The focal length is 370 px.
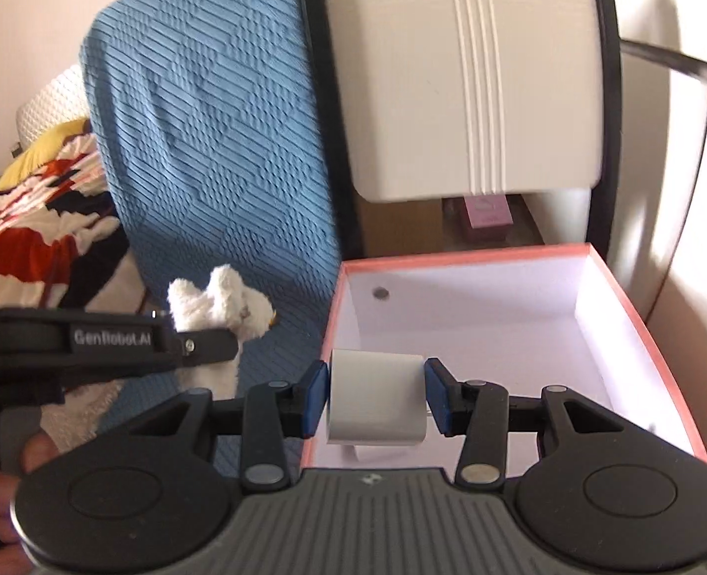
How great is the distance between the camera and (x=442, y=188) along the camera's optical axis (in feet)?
1.275

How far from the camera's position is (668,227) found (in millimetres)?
357

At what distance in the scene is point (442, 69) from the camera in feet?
1.044

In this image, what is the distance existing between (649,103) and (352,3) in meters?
0.418

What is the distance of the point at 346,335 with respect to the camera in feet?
1.313

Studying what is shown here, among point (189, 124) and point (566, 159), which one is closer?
point (566, 159)

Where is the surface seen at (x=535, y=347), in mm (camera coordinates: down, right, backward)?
(76, 226, -416)

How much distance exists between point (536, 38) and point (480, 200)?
97.8cm

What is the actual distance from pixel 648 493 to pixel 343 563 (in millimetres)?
51

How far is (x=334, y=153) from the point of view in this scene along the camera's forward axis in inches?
14.68

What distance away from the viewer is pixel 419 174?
384mm

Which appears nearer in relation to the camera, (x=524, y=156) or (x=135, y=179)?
(x=524, y=156)

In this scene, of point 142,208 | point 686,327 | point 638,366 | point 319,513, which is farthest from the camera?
point 142,208

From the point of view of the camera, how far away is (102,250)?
49.3 cm

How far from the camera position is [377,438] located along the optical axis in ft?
0.382

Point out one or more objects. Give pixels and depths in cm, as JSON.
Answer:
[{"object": "white rounded plastic block", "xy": [376, 397], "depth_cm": 12.1}]

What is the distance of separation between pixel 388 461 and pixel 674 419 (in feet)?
0.877

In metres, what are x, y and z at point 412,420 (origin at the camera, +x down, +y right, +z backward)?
(0.045, 0.020, -0.118)
